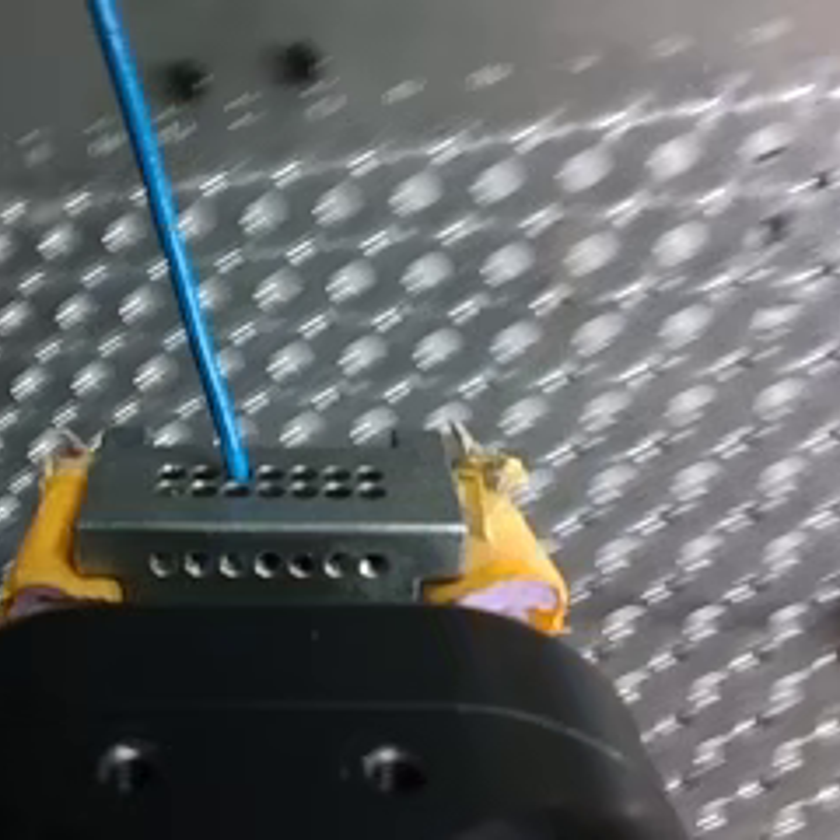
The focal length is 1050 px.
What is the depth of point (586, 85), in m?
0.26
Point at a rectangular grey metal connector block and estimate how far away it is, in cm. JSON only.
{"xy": [337, 530], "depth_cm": 11.1}
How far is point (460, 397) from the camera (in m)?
0.29
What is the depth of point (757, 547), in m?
0.29
